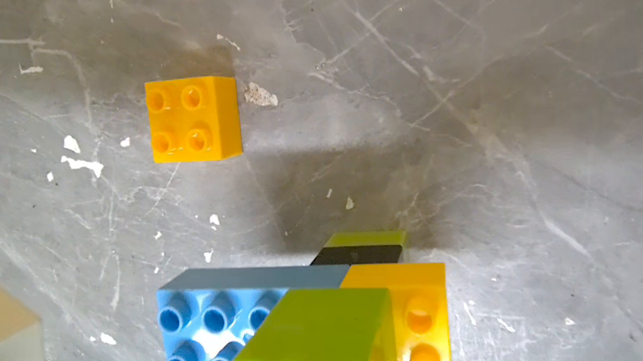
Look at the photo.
[request] If the robot picked up the lime green brick located at (x=321, y=350) and set it down at the yellow brick located at (x=191, y=108), would the object move farther from the camera or closer to the camera?
[reply] Farther.
[request] The yellow brick located at (x=191, y=108) stays put; if you carried the lime green brick located at (x=321, y=350) there, would you move it right or left across the image?
[reply] Left.
[request] If the robot picked up the lime green brick located at (x=321, y=350), which horizontal direction would it need to carry it to reach the blue brick located at (x=214, y=305)?
[reply] Left.
[request] Quick check: is the yellow brick located at (x=191, y=108) too wide for fingers that open to 20 mm? True or false?
[reply] True.
[request] In terms of distance from the camera, is the blue brick located at (x=214, y=305) closer or farther than the lime green brick located at (x=321, y=350)?
[reply] Farther.
[request] The lime green brick located at (x=321, y=350) doesn't move. Which direction in the frame, up or down, does the yellow brick located at (x=191, y=108) have to travel to reach it?
[reply] Down.
